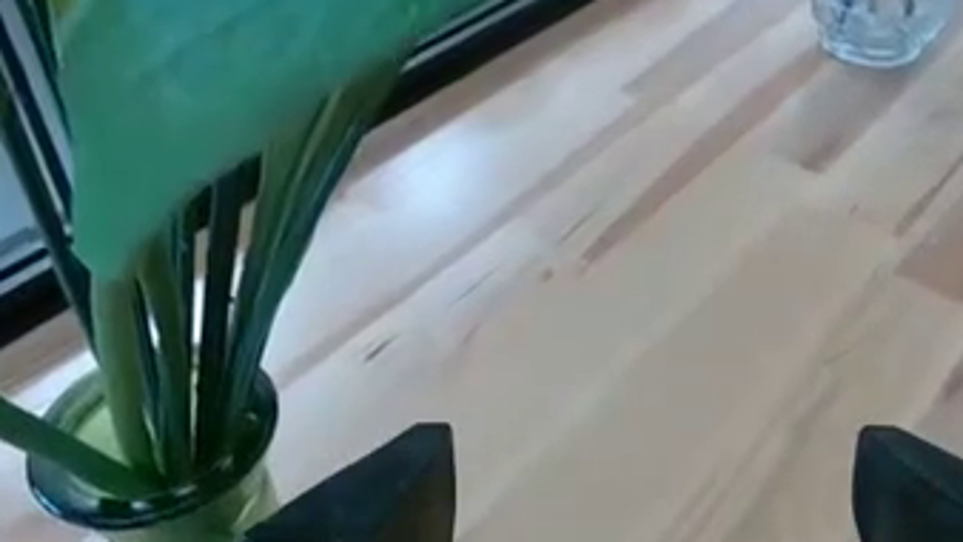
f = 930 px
Compared with the fingertips, the green vase seen at [152, 492] sits off to the side by three inches to the left.
